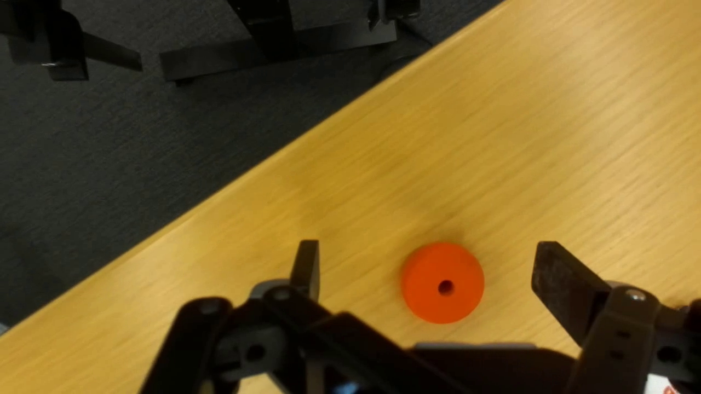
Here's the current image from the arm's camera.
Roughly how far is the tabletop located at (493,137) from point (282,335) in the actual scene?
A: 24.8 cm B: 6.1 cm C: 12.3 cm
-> C
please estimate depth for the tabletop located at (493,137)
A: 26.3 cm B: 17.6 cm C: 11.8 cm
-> B
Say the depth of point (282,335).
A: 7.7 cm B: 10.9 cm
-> B
